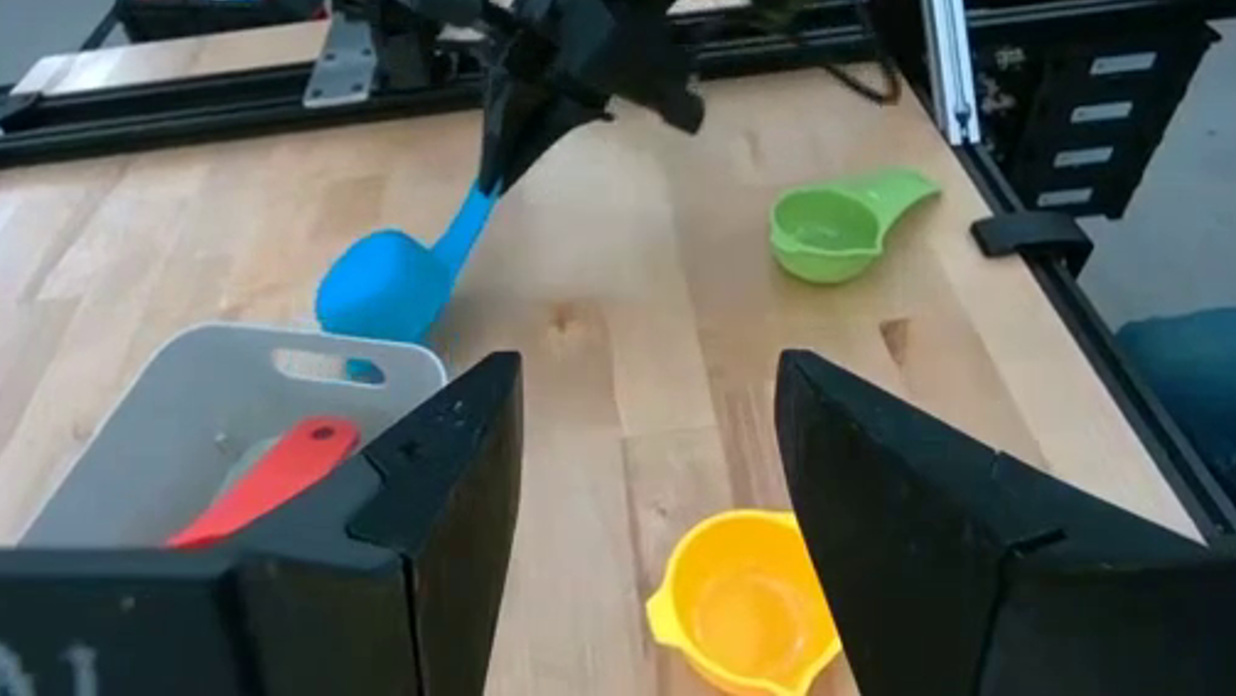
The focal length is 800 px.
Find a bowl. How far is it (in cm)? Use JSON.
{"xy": [377, 279], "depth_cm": 39.4}
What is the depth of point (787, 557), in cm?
30.9
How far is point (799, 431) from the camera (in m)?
0.096
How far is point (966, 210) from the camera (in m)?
0.467
